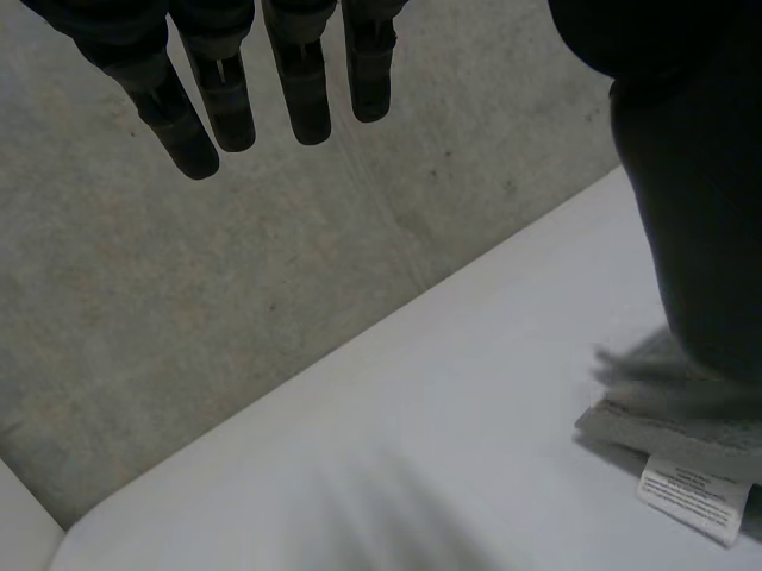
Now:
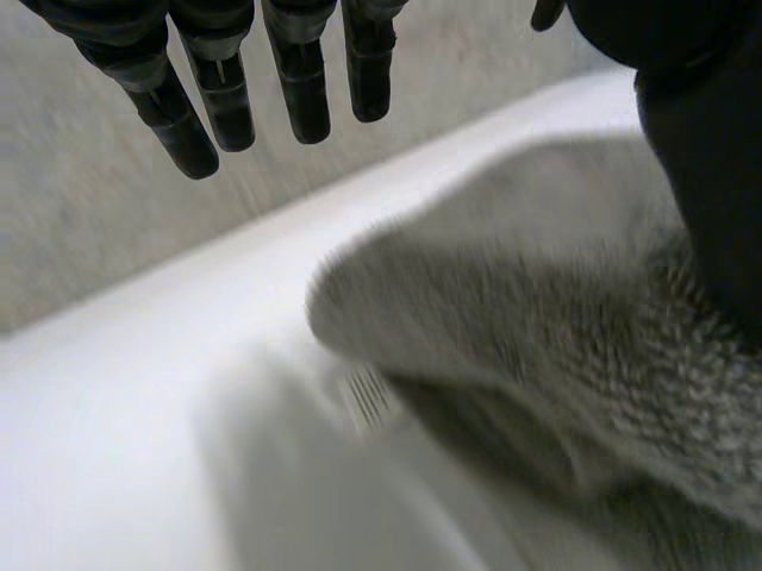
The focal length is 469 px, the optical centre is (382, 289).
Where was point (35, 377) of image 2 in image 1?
[283, 448]
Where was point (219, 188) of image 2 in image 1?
[390, 268]
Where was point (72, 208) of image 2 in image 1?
[279, 300]
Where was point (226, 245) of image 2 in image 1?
[406, 319]
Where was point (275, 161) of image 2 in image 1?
[434, 238]
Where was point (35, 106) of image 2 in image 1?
[253, 221]
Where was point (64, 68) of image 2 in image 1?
[273, 188]
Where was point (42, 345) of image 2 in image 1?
[273, 419]
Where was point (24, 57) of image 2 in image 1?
[246, 186]
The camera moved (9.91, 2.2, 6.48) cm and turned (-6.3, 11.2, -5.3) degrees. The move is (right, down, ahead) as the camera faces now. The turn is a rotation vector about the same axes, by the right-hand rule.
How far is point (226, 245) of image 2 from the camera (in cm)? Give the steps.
In image 1: (406, 319)
Lens distortion: small
Corrected for the turn = (406, 319) rotated by (6.3, -11.2, 5.3) degrees = (313, 265)
Shift in x = 313 - 226 = 87 px
Pixels from centre = 313 - 382 = -69 px
Depth = (focal length · move right - pixels from centre · move ahead) / shift = (469 · 9.91 - (-69) · 6.48) / 87 = (4647.79 - (-447.12)) / 87 = 5094.91 / 87 = 58.6 cm
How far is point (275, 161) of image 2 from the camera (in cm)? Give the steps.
In image 1: (434, 238)
Lens distortion: small
Corrected for the turn = (434, 238) rotated by (6.3, -11.2, 5.3) degrees = (349, 186)
Shift in x = 349 - 275 = 74 px
Pixels from centre = 349 - 382 = -33 px
Depth = (focal length · move right - pixels from centre · move ahead) / shift = (469 · 9.91 - (-33) · 6.48) / 74 = (4647.79 - (-213.84)) / 74 = 4861.63 / 74 = 65.7 cm
